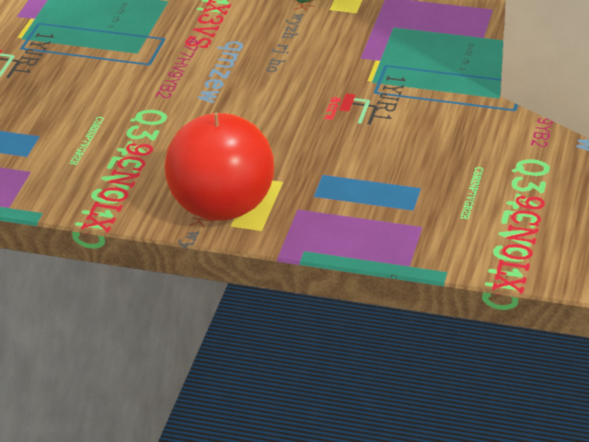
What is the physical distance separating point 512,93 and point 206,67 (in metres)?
0.243

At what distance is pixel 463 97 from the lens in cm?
136.9

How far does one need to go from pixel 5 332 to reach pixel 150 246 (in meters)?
0.496

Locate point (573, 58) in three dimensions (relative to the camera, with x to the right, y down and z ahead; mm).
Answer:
(204, -118, 1294)

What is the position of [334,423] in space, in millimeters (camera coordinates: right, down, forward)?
(52, 261, 2291)

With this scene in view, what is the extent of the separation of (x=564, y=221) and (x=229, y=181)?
0.238 m

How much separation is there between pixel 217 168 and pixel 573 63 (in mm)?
282

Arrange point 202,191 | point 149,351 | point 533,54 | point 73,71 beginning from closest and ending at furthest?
point 202,191 → point 533,54 → point 73,71 → point 149,351

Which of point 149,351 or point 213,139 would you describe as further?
point 149,351

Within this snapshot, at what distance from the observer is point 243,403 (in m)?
2.323

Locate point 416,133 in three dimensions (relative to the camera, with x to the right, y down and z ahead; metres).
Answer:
(0.092, -0.065, 1.333)

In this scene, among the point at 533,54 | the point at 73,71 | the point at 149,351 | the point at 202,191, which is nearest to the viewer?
the point at 202,191

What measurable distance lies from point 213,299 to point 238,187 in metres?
1.238

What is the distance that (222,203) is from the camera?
122.0 centimetres

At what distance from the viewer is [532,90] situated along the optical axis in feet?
4.398

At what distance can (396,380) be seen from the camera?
2349mm

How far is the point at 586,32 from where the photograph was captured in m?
1.273

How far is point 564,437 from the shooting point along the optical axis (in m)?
2.259

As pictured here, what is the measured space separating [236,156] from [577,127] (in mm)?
276

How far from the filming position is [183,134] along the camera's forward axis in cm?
122.9

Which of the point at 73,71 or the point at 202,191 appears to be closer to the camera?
the point at 202,191

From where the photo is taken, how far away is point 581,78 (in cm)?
129.9
